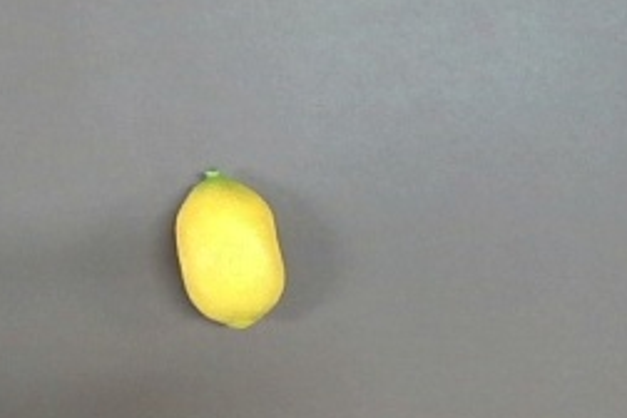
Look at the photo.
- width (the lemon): 58mm
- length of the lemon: 93mm
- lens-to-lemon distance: 544mm
